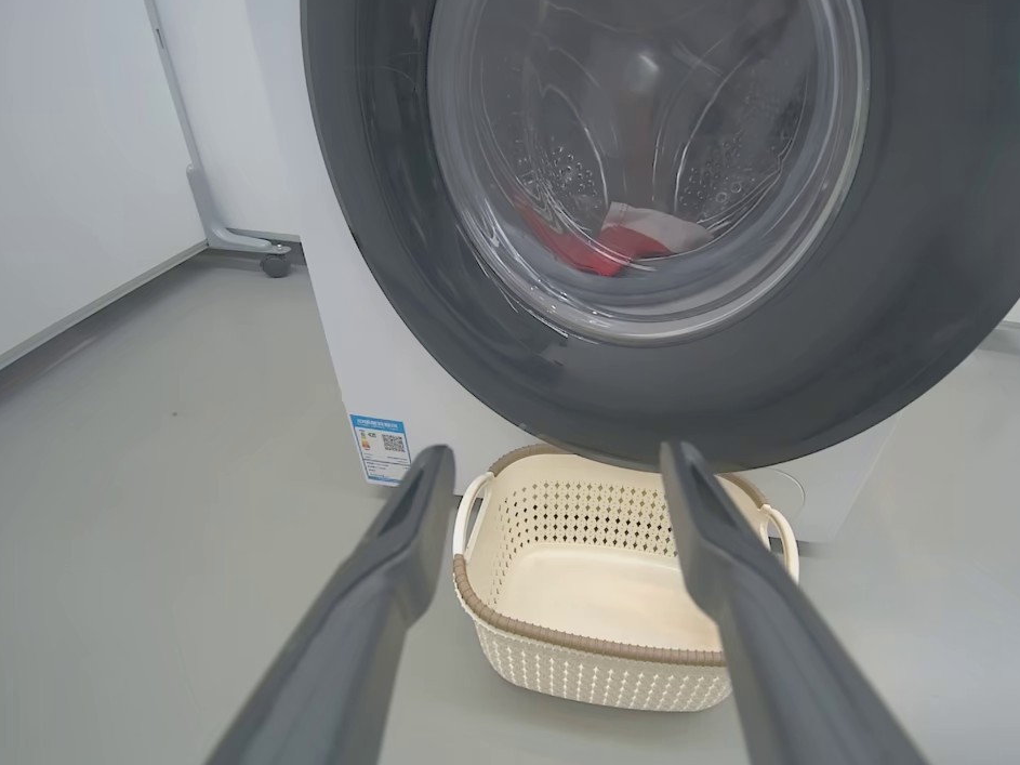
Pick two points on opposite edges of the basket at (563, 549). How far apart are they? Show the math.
Actual span ≈ 25.2 cm
Endpoints: (527, 449), (621, 706)
Span in pixels = √((621 - 527)² + (706 - 449)²) = 274 px
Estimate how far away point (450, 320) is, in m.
0.47
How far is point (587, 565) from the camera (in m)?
0.62
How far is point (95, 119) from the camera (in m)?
0.91
